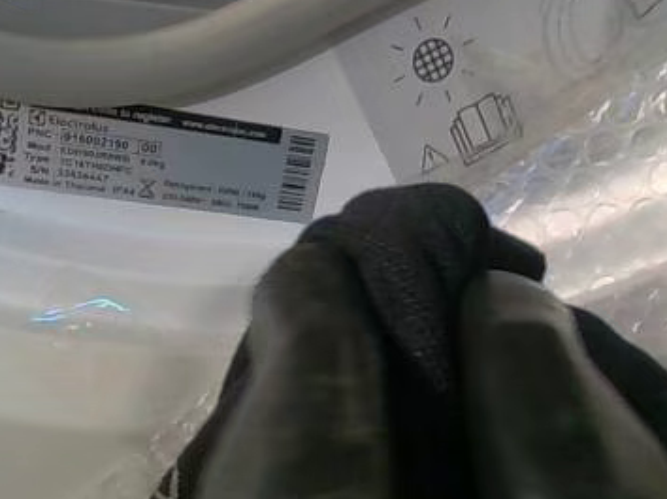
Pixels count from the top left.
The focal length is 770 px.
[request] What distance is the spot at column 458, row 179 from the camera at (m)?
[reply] 0.171 m.
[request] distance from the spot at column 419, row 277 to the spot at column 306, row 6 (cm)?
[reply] 9.0 cm.
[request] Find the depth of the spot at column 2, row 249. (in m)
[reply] 0.159 m.
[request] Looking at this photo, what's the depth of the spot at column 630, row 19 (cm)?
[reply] 16.5 cm.
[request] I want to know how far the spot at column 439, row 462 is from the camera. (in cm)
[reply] 7.3 cm.
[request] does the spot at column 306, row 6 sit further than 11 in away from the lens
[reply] No.
